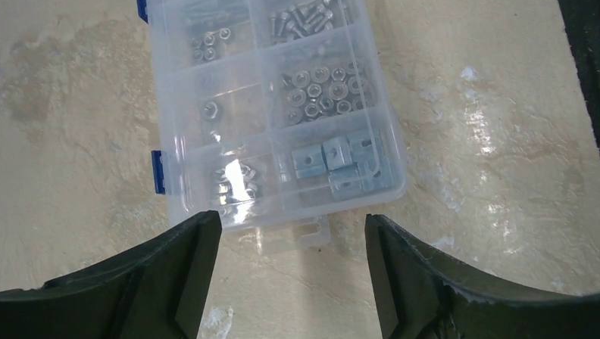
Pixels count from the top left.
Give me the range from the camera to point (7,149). 10.9 inches
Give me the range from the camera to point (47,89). 10.9 inches
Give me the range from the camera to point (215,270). 8.8 inches
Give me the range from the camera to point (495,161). 7.8 inches
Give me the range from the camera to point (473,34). 8.3 inches
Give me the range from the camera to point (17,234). 10.3 inches
